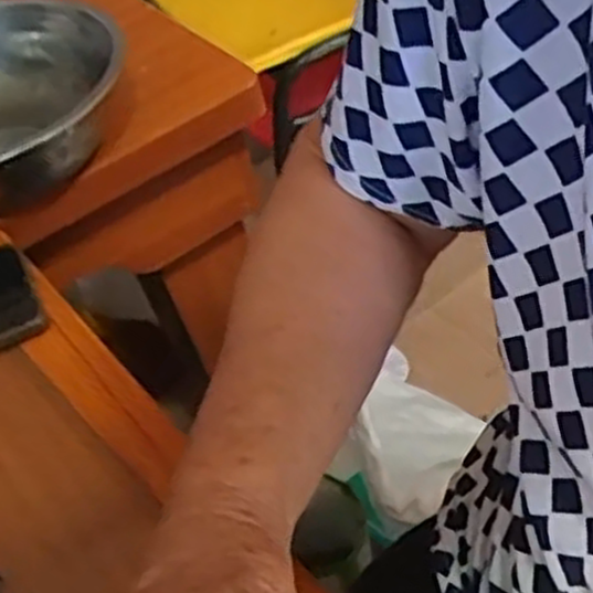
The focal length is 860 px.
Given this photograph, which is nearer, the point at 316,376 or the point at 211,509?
the point at 211,509

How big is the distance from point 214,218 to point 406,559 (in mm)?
355

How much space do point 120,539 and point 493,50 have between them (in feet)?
0.866

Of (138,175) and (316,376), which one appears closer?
(316,376)

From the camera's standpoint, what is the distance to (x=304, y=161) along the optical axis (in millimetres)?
389

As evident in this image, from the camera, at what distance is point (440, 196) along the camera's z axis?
1.170 ft

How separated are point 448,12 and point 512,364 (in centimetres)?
12.5

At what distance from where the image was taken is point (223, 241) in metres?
0.735

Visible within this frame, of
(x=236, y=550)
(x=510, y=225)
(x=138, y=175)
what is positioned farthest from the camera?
(x=138, y=175)

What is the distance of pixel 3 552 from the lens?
0.405 meters

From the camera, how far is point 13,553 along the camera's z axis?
404 millimetres

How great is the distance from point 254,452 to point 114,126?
398 millimetres

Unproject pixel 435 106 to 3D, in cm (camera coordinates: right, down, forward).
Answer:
(5.2, -6.9, 32.1)

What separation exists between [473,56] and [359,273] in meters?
0.114

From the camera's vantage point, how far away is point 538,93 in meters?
0.266

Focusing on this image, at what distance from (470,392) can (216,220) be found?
0.548 meters

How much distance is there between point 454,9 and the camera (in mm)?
280

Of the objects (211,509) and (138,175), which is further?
(138,175)

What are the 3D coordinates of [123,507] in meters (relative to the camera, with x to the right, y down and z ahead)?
(-0.078, 0.099, 0.409)

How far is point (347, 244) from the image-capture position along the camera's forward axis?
369 mm

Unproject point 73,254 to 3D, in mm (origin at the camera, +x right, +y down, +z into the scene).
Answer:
(-148, -26, 626)

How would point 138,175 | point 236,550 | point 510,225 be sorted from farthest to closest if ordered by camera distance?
point 138,175 → point 510,225 → point 236,550

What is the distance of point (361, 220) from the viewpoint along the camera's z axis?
0.378m
